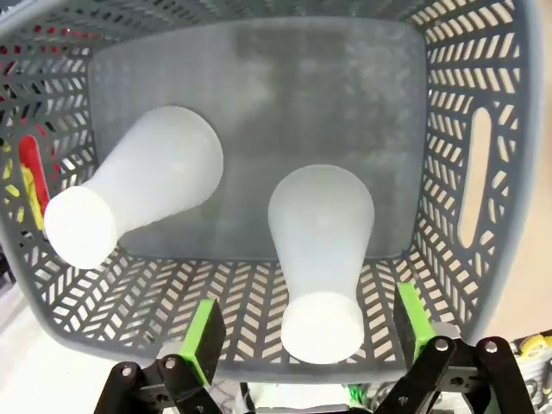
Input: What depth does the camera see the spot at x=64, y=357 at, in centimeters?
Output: 97.0
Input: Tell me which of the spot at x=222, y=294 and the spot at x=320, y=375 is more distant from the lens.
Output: spot at x=222, y=294
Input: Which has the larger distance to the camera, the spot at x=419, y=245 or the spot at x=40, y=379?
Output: spot at x=40, y=379
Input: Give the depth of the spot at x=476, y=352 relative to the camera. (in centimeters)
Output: 8.5
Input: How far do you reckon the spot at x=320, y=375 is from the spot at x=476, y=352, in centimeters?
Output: 10.1
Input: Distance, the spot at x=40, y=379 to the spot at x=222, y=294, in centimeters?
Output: 117.7
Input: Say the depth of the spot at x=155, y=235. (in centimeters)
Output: 28.0
